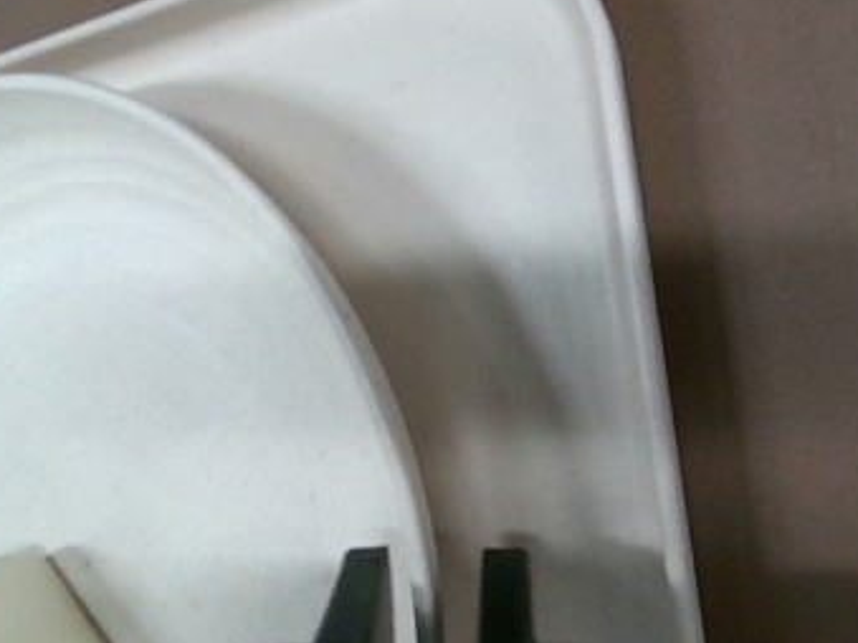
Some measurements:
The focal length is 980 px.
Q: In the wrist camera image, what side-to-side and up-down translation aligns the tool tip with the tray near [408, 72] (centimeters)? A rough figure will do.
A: 0 centimeters left / 9 centimeters up
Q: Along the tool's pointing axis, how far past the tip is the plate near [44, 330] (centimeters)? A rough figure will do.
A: 5 centimeters
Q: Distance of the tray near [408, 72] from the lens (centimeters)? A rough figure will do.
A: 18 centimeters
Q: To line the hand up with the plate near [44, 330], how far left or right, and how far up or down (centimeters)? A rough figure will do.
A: 8 centimeters left / 4 centimeters up
